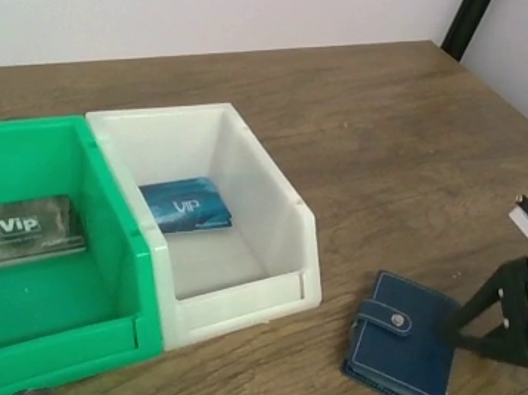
Prompt: Which way in the image should the dark VIP card at (15, 232) be dragged so it ends up nearer the blue VIP card at (186, 205), right or left?
(A) right
(B) left
Response: (A) right

Prompt: In standard image pixel coordinates, would the check x(the blue VIP card at (186, 205)) > x(the dark VIP card at (15, 232)) pass?
(A) no
(B) yes
Response: (B) yes

